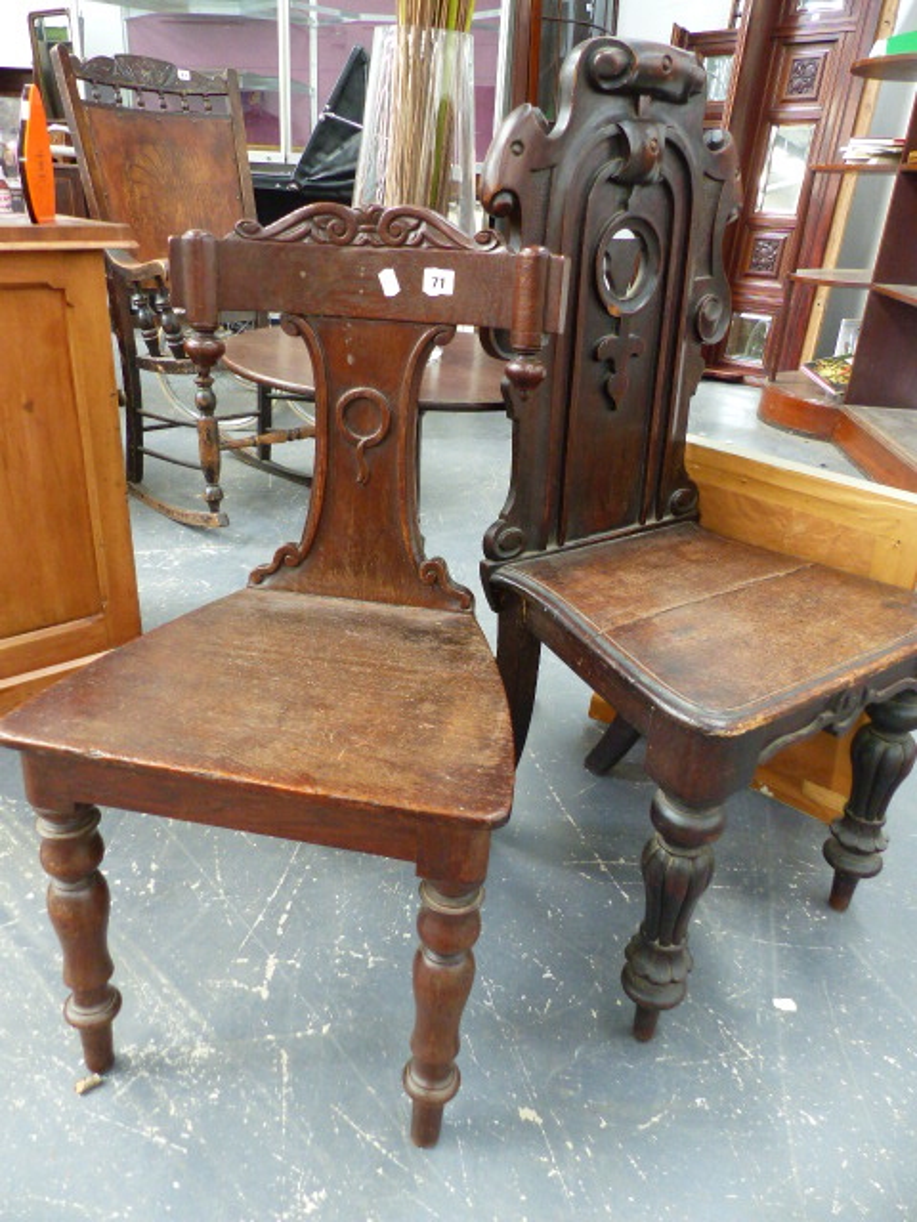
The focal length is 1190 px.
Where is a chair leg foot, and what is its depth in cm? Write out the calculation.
Position in the image: (81, 925)
Endpoints: (67, 812), (100, 1072)
Size in the image = sqrt((100 - 67)**2 + (1072 - 812)**2) = 262 px
Physical size ~ 29.1 cm
Depth = focal length * physical size / size in the image = 1190 * 29.1 / 262 = 132.2 cm
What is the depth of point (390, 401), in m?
1.517
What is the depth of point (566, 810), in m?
1.865
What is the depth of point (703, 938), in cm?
164.0
